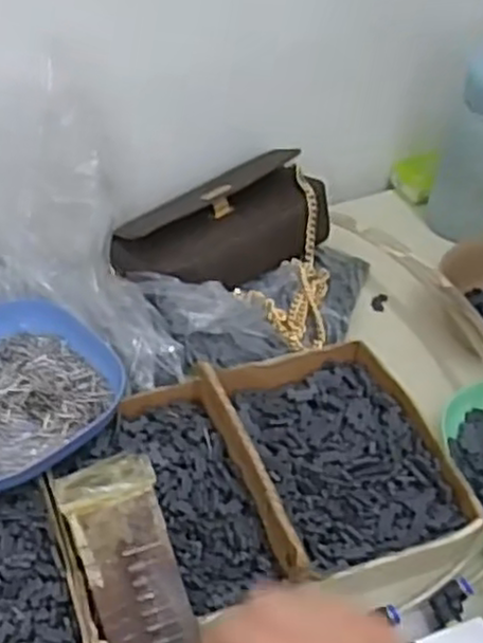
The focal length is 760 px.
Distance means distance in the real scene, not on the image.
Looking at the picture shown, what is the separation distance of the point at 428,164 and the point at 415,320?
0.584ft

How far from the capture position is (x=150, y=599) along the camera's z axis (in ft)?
1.280

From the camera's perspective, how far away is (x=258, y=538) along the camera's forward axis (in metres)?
0.446

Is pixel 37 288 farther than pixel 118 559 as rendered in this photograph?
Yes

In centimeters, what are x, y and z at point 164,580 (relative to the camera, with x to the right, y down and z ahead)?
(-4.1, 13.9, 39.3)

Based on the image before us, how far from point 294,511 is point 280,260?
0.228 metres

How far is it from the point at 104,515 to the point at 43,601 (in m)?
0.068

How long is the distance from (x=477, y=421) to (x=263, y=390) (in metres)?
0.150

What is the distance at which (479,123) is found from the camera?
2.078 feet

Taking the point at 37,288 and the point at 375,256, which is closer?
the point at 37,288

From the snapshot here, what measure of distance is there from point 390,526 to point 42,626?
0.710 feet

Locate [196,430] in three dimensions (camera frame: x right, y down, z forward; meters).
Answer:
(-0.030, 0.073, 0.498)

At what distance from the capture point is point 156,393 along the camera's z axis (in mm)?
519

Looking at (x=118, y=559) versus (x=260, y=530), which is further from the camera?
(x=260, y=530)

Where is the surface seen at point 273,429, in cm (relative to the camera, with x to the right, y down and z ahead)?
(2.1, 7.4, 51.4)

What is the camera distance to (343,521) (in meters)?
0.467

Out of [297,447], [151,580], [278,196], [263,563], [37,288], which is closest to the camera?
[151,580]

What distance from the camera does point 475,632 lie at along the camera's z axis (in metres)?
0.409

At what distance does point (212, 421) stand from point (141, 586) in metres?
0.145

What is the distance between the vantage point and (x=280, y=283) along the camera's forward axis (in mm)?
605

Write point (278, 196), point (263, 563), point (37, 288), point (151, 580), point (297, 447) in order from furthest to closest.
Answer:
point (278, 196) > point (37, 288) > point (297, 447) > point (263, 563) > point (151, 580)

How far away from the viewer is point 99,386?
0.498 metres

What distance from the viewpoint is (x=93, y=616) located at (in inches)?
15.36
